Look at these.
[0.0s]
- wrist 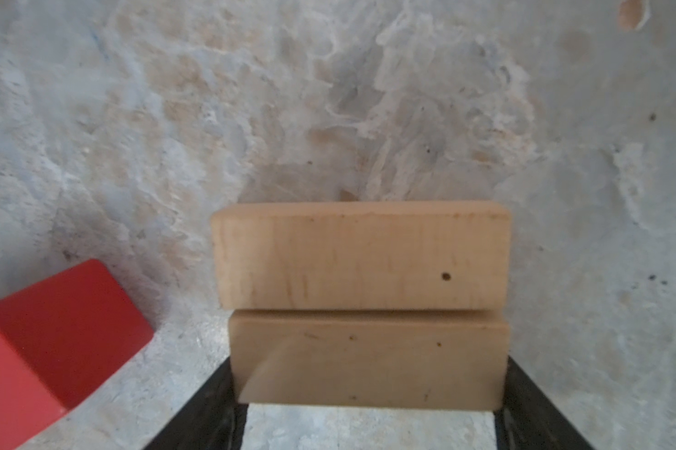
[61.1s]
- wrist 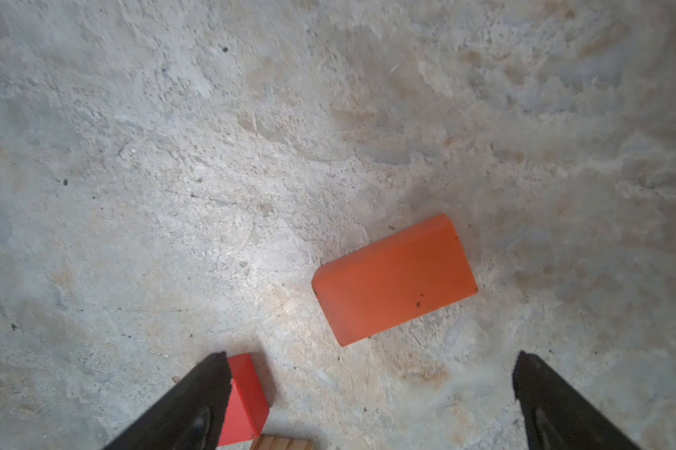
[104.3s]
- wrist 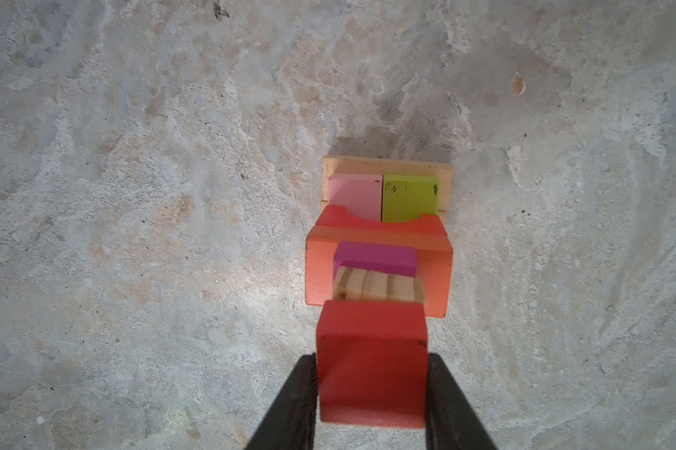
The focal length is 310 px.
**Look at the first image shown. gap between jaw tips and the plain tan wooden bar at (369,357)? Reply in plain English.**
Distance is 1.7 centimetres.

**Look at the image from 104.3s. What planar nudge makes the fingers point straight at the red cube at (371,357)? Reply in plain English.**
The move is 0.2 centimetres to the right and 1.4 centimetres up.

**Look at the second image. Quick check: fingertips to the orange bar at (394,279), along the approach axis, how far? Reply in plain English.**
About 3.2 centimetres.

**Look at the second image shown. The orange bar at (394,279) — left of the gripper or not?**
No.

